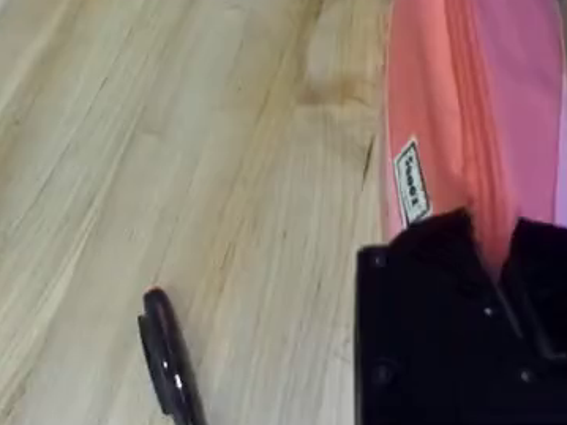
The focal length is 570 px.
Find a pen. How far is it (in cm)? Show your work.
Location: (169, 378)
Edge pixels: (152, 381), (191, 369)
Size in the image = √((191 - 152)² + (381 - 369)²) = 41 px
Physical size ≈ 1.7 cm
Distance from the camera = focal length × physical size / size in the image = 570 × 1.7 / 41 = 23.6 cm
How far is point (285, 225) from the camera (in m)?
0.285
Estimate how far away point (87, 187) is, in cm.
31.3
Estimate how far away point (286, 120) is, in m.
0.317
